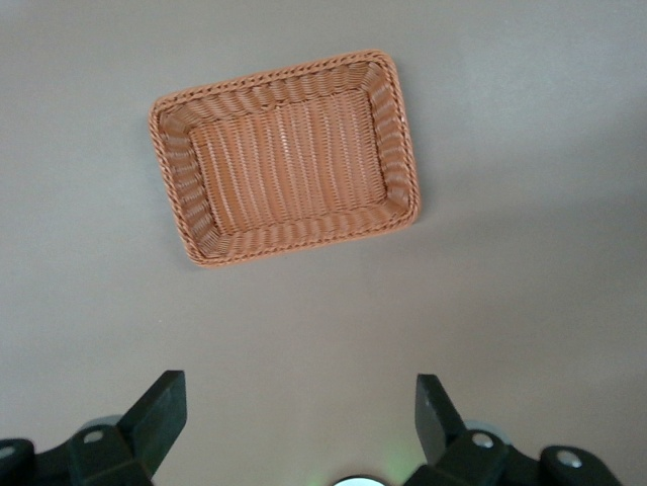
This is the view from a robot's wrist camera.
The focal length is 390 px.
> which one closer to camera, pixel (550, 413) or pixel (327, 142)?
pixel (327, 142)
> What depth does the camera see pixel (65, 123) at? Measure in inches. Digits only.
23.1
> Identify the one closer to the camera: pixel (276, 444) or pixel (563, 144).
pixel (563, 144)
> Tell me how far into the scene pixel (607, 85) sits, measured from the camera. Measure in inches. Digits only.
22.9
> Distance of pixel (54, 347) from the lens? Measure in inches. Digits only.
25.8
